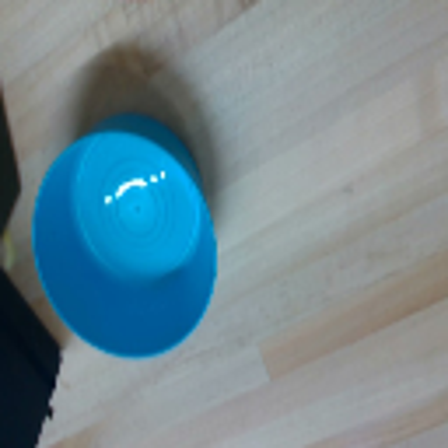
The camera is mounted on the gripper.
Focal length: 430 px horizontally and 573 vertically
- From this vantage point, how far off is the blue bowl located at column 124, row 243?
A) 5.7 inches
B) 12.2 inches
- B) 12.2 inches
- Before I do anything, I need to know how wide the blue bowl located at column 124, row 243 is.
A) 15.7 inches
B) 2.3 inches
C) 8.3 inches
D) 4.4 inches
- D) 4.4 inches
